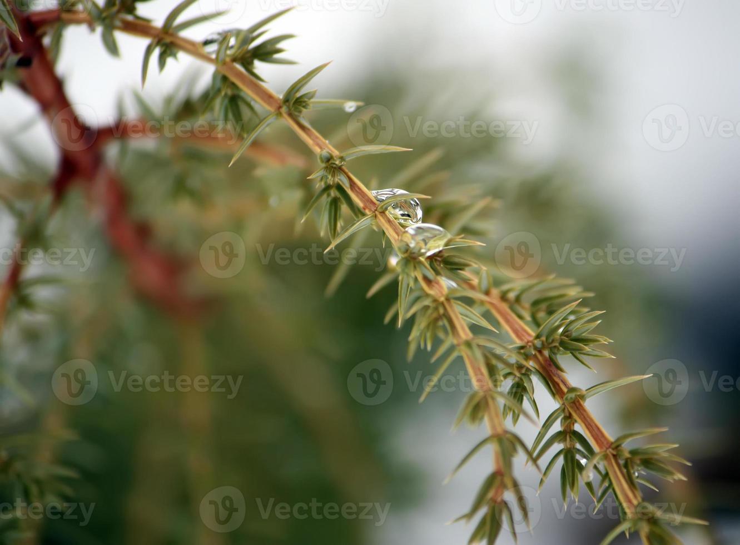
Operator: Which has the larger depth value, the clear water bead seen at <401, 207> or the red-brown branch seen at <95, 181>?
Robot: The red-brown branch.
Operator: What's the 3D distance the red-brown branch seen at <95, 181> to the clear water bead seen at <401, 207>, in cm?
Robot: 4.4 centimetres.
